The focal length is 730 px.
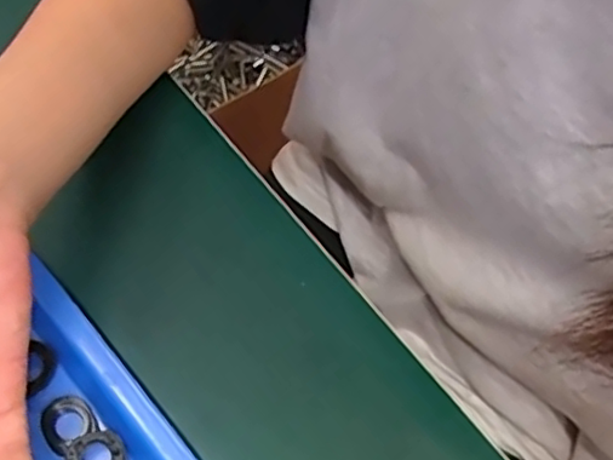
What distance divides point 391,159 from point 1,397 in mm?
259

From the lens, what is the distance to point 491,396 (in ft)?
1.64

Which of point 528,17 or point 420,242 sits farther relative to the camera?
point 420,242

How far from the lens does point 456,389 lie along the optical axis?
509 millimetres

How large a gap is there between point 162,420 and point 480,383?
266mm

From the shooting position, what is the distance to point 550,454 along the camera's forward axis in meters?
0.52

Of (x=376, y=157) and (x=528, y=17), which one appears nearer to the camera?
(x=528, y=17)

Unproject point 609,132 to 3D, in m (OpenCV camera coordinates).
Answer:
(0.108, -0.034, 0.285)

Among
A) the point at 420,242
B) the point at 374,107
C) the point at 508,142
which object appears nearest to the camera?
the point at 508,142

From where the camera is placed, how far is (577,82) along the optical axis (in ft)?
0.94

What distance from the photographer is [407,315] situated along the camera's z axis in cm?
50.5

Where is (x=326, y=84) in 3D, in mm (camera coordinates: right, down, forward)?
(10, -81, 424)

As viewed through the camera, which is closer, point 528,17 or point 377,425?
point 528,17

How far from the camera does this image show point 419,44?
0.35 metres

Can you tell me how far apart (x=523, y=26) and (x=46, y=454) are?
0.867 feet

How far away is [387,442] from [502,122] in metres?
0.14

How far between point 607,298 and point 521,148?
0.07 metres

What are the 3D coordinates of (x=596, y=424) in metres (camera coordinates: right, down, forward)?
(0.159, 0.109, 0.422)

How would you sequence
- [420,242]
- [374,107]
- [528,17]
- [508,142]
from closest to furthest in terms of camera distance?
[528,17], [508,142], [374,107], [420,242]

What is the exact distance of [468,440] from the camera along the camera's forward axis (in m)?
0.32

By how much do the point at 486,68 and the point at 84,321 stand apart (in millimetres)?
201

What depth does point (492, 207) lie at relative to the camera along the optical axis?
0.36 metres

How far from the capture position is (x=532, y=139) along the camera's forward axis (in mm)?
312
